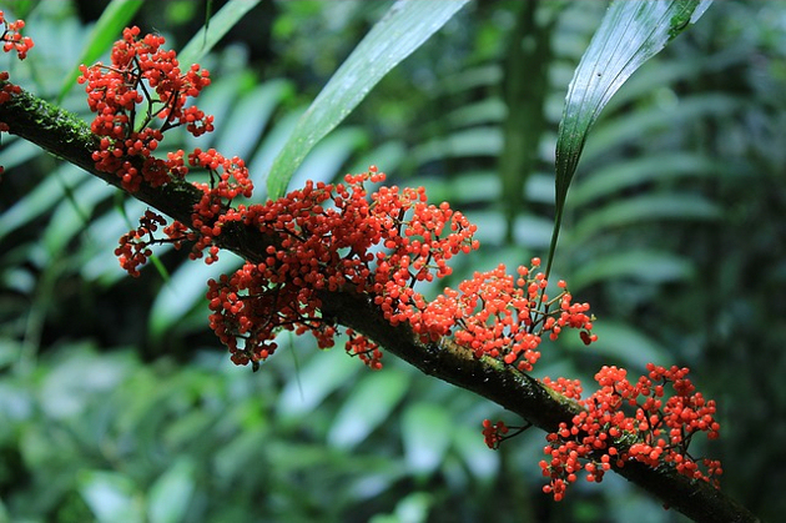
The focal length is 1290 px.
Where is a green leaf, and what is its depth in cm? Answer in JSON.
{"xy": [645, 212], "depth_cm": 180.6}
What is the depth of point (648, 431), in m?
0.78
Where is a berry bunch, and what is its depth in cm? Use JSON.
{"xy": [631, 427], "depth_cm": 77.3}
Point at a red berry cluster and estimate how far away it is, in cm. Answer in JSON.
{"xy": [334, 261], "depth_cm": 76.2}
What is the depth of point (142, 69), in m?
0.76
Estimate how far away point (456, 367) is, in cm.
76.2
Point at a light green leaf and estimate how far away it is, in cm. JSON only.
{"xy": [367, 407], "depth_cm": 157.5}
